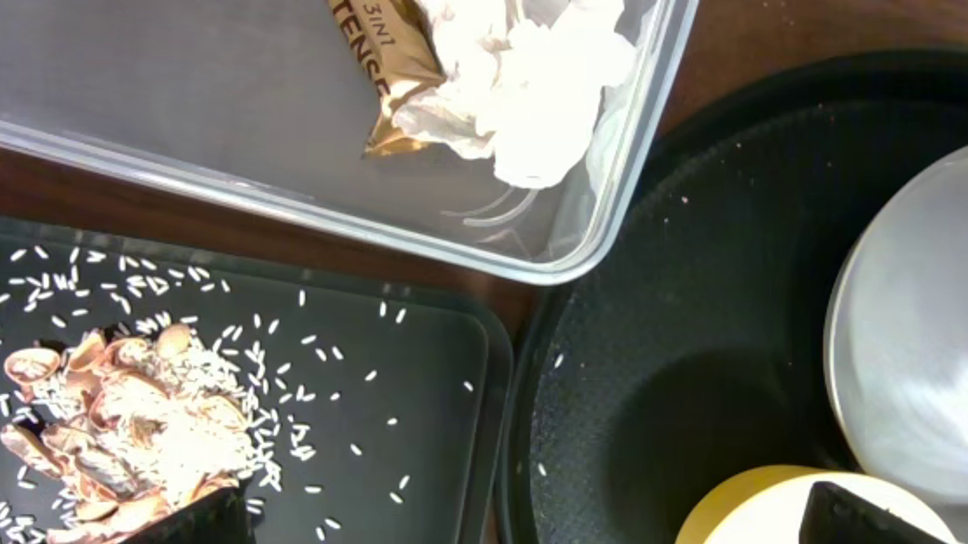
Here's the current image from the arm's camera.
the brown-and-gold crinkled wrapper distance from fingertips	0.187m.
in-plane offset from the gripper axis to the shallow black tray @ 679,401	Right: 0.069m / down: 0.079m.
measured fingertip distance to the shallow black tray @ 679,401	0.180m.
